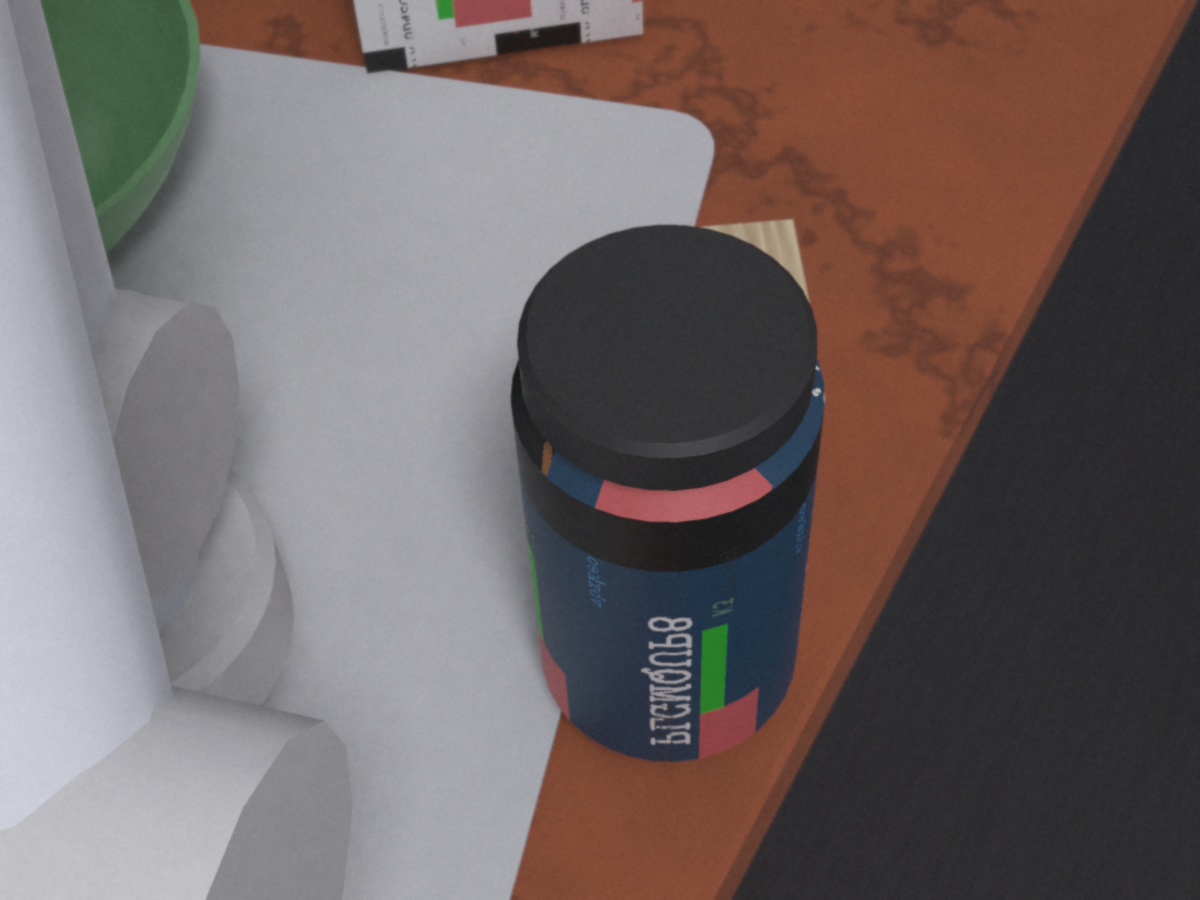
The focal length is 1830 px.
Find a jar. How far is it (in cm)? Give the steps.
Pixel: (668, 484)
Edges: (524, 510), (816, 475)
Span in the image = √((816 − 524)² + (510 − 475)²) = 294 px
Real span ≈ 6.2 cm
Depth = focal length × real span ÷ span in the image = 1830 × 6.2 ÷ 294 = 38.6 cm
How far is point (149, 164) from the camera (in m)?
0.50
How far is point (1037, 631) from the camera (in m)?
1.38
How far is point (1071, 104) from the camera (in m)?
0.58
